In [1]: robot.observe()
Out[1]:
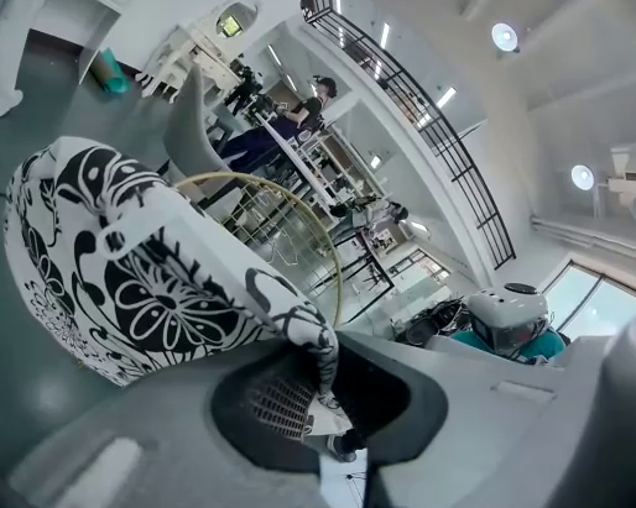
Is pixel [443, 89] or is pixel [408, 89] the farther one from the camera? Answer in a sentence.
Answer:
Pixel [443, 89] is the farther one.
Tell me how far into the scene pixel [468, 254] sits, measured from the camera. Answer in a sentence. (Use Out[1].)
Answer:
That's 340 centimetres.
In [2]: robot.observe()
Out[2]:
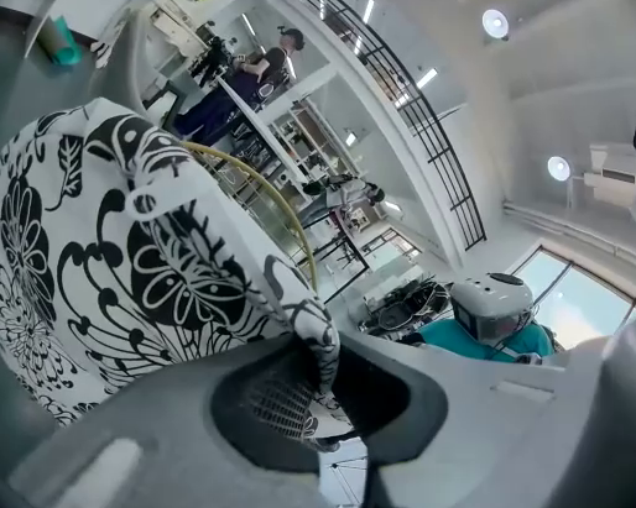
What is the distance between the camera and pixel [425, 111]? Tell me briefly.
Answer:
Roughly 294 centimetres.
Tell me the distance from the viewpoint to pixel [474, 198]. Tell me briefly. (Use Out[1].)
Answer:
322 centimetres.
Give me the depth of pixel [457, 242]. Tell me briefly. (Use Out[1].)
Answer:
Depth: 351 centimetres.
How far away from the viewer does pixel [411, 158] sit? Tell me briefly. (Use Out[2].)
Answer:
Approximately 310 centimetres.
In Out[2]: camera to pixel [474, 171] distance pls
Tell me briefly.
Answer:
Estimated at 350 centimetres.
